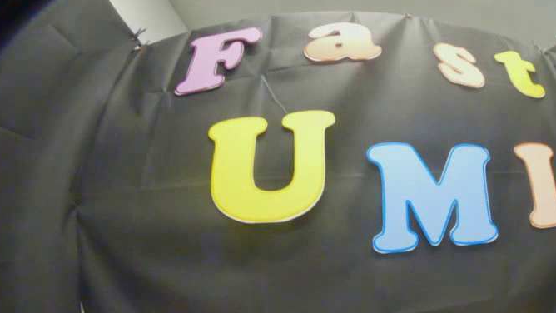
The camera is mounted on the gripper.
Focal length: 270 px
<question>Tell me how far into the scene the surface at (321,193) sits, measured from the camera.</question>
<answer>25.4in</answer>
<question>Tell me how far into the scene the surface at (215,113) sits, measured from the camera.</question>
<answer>32.3in</answer>
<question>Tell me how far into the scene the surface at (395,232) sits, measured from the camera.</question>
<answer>22.6in</answer>
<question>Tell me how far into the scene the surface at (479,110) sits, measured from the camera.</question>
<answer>26.8in</answer>
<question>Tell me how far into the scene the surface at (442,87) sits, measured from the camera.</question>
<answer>28.8in</answer>
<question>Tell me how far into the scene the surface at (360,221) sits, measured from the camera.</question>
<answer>23.7in</answer>
